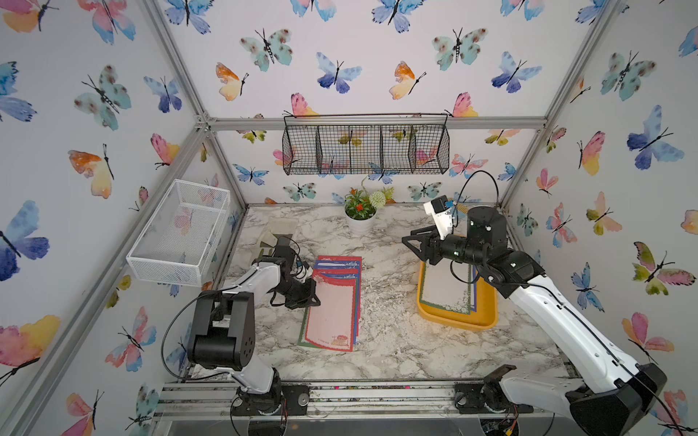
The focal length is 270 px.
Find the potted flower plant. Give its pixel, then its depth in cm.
(361, 207), 101.2 cm
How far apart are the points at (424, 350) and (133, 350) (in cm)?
78.6
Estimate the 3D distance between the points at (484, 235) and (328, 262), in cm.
63.5
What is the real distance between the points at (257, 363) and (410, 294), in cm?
54.9
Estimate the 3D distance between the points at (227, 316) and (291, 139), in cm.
68.0
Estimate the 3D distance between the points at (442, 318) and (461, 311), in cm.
11.3
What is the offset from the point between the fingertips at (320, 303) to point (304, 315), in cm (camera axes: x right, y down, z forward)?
-5.1, 4.1, 0.7
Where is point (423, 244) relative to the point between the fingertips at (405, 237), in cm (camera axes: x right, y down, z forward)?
2.7, 1.5, -7.6
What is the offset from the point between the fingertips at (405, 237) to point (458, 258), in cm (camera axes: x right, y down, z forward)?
9.8, 4.5, -9.5
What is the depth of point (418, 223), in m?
1.17
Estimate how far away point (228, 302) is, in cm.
50.1
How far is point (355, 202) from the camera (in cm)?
100.6
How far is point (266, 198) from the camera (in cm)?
125.2
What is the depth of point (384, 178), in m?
1.17
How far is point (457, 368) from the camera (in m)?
0.81
